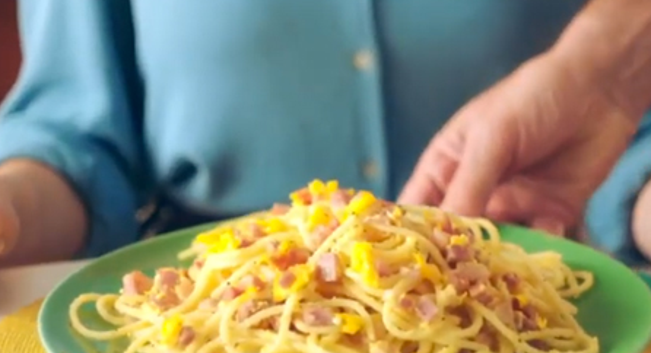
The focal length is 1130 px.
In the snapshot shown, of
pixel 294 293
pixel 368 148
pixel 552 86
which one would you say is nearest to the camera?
pixel 294 293

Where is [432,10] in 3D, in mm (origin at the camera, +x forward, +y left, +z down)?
(947, -91, -140)

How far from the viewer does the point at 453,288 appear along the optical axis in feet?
1.92

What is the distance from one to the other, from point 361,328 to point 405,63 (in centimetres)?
43

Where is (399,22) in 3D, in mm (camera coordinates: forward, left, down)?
(949, -62, -130)

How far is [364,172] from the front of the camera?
0.99m

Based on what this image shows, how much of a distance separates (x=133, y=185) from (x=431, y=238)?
17.8 inches

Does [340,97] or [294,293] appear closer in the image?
[294,293]

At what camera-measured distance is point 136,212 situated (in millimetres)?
996

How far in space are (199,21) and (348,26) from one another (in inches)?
5.0

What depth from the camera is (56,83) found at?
1002mm

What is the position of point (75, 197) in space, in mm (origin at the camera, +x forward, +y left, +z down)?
(899, 198, 16)

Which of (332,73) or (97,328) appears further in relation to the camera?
(332,73)

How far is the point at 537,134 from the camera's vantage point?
814mm

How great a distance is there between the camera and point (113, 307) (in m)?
0.64

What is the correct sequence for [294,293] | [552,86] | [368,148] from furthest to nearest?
[368,148]
[552,86]
[294,293]

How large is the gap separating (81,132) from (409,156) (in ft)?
0.93

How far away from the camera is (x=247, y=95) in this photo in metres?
0.97

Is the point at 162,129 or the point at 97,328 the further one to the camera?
the point at 162,129

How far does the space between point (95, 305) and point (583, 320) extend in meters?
0.27

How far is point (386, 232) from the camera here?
62 cm

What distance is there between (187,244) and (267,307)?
0.18 m

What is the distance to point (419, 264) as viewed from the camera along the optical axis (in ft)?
1.94
